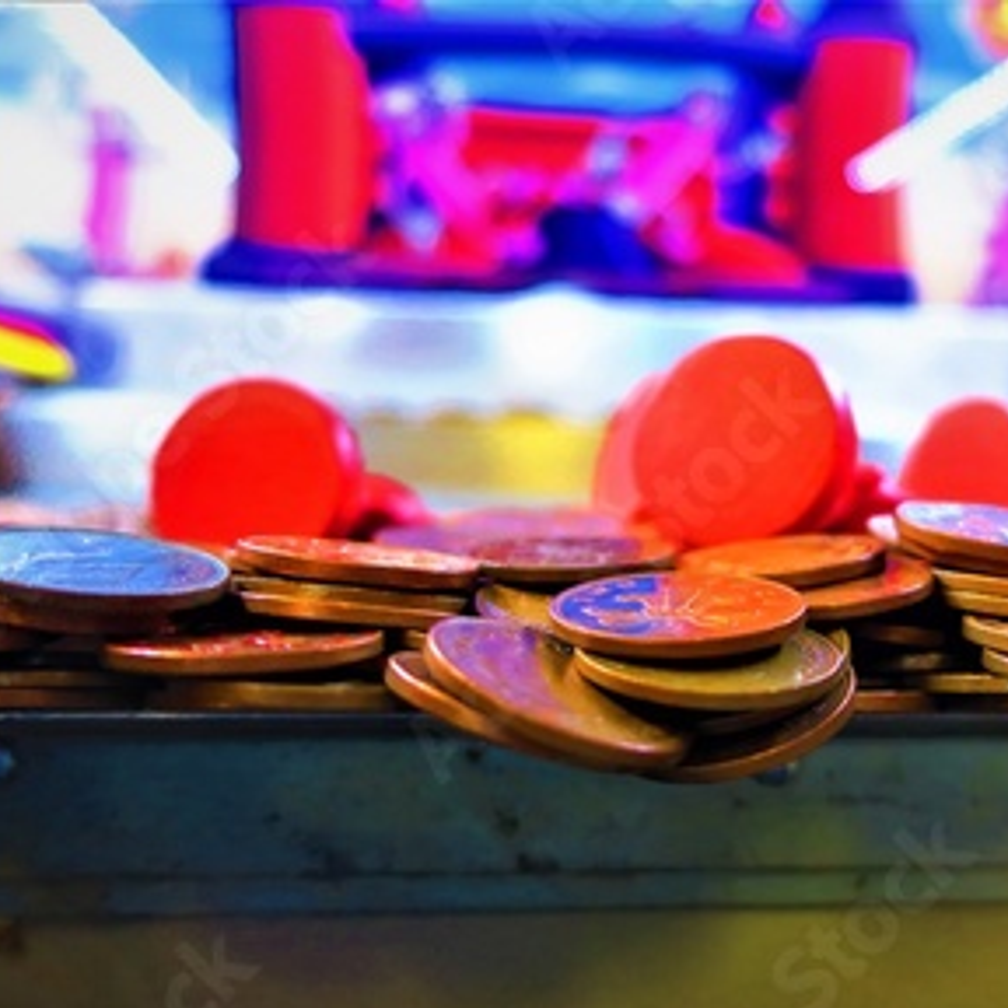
How far off is the stack of coin at pixel (642, 677) from the red plastic disc at pixel (257, 467)? Answer: 9.2 cm
Is the stack of coin at pixel (642, 677) nearer the camera than the red plastic disc at pixel (257, 467) is? Write 1 for yes and 0 for no. Answer: 1
depth from camera for the point at (243, 498) Answer: 24.3 cm
Please tell me the depth of the point at (705, 950) as seen from the camera. Answer: 18.7 cm
Tell me how far into the scene the point at (957, 768) sits, measured from the camera. Answer: 18.7 cm
What's the z-distance of the point at (47, 855) from the camera? Answer: 17.9 cm
